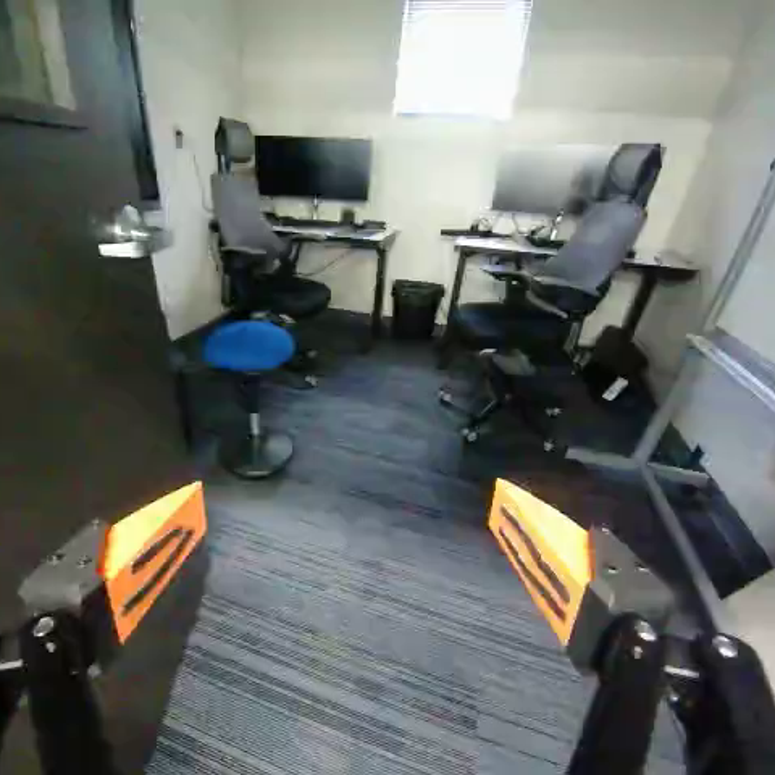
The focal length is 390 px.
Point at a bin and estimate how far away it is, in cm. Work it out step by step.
Location: (417, 305)
Edge pixels: (413, 339), (419, 281)
Apparent size = sqrt((419 - 413)^2 + (339 - 281)^2) = 58 px
True size ≈ 41.2 cm
Distance = focal length * true size / apparent size = 390 * 41.2 / 58 = 277.0 cm
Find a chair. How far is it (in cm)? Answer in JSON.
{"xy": [244, 218], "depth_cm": 202.3}
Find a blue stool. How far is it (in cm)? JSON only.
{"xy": [247, 346], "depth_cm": 134.6}
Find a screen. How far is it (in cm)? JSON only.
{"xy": [312, 167], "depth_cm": 257.6}
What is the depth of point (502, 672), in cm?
99.4
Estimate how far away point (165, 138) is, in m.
2.115
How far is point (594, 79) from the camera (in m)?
2.090
